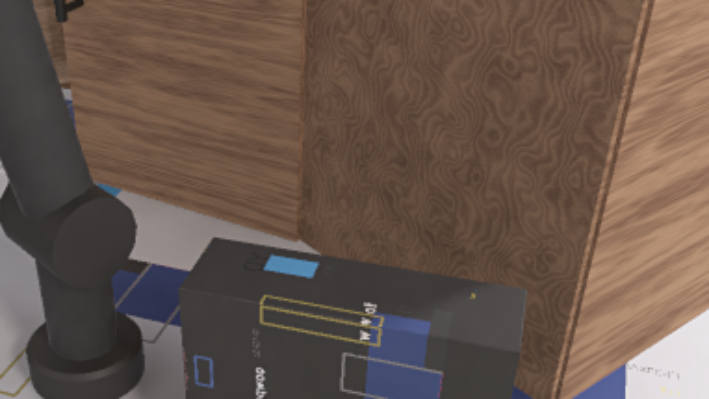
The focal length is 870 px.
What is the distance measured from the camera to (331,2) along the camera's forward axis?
72.8cm

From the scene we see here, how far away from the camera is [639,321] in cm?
71.8

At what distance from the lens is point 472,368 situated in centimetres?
51.2

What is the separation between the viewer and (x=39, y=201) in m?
0.564

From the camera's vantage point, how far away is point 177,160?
88.2 centimetres

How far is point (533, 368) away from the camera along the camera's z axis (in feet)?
2.236

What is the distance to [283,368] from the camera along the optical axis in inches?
21.43

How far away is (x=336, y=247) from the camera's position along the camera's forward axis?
0.827 meters
